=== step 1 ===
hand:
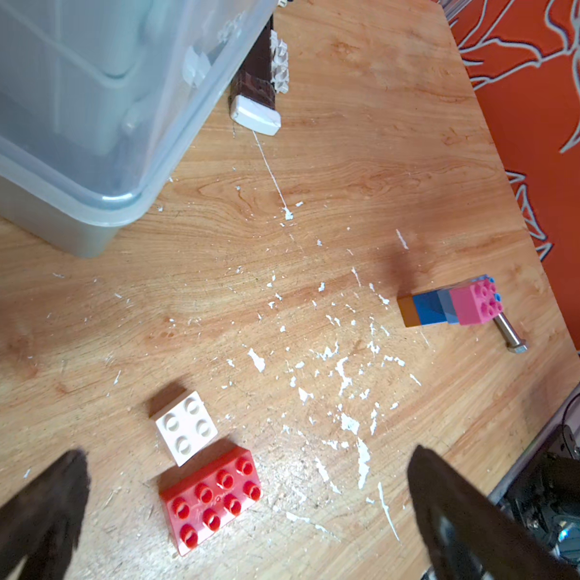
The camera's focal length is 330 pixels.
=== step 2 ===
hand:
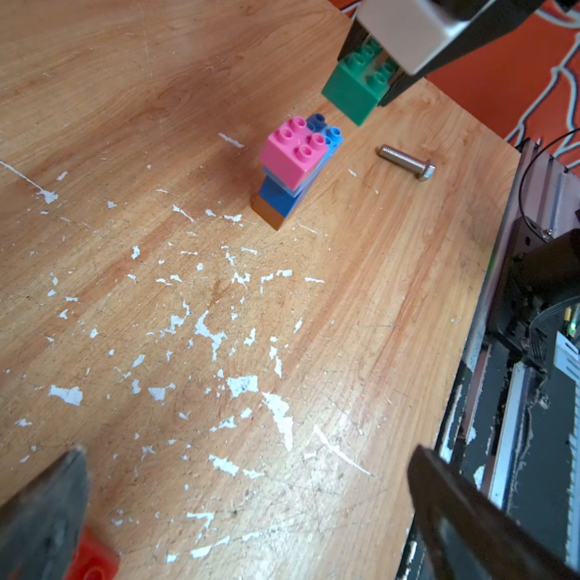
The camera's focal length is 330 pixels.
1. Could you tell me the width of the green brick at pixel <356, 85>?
It measures about 0.027 meters.
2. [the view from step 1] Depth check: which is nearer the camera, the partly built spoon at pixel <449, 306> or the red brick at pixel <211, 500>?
It looks like the red brick is nearer.
